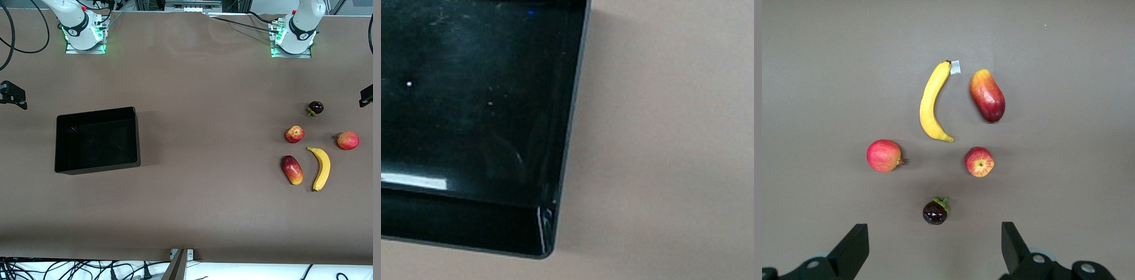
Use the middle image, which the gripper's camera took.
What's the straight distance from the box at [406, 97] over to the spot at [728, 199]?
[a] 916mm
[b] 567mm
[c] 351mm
c
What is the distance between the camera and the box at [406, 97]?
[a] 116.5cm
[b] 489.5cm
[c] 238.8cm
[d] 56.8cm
d
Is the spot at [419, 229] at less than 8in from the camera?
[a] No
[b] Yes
a
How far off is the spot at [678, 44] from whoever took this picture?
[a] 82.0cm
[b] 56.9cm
b
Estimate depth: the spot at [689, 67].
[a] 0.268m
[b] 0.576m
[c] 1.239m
b
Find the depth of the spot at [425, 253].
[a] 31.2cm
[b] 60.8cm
b
